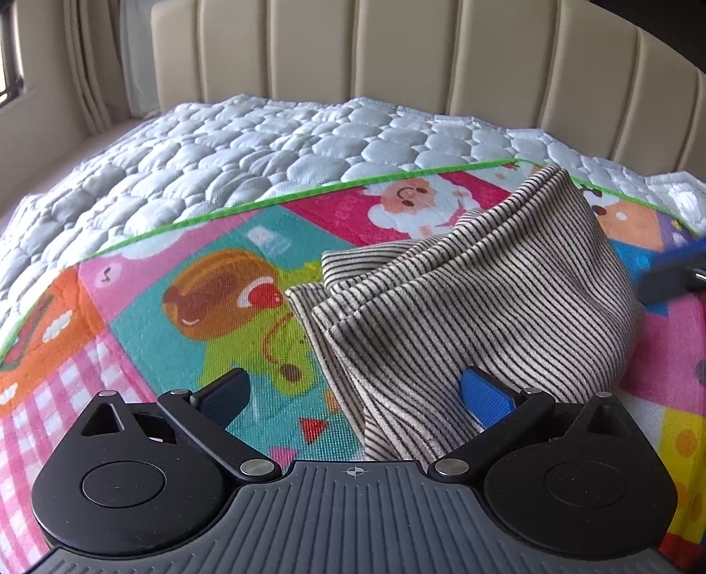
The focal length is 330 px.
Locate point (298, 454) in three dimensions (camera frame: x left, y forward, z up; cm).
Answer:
(3.0, 16.0, -8.6)

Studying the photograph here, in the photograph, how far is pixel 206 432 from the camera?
72mm

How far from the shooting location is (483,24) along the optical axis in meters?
0.420

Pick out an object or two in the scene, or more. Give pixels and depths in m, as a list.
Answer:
- bright cartoon-printed play mat (185, 353): 0.197 m
- white quilted mattress cover (265, 150): 0.414 m

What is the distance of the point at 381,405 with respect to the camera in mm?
139

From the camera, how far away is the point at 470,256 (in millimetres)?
159

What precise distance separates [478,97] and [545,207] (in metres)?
0.502

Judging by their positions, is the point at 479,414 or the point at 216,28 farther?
the point at 216,28

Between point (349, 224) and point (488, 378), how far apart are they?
0.211 meters

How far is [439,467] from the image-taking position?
0.201ft

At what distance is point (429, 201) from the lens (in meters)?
0.328

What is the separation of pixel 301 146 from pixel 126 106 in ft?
4.509

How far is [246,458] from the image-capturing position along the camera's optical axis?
6.4 centimetres

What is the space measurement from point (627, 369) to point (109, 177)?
2.260 feet

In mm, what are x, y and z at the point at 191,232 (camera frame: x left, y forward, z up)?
(154, 284, 57)

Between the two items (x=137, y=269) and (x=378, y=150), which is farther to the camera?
(x=378, y=150)

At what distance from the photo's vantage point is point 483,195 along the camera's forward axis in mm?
342

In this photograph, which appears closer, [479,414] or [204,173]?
[479,414]
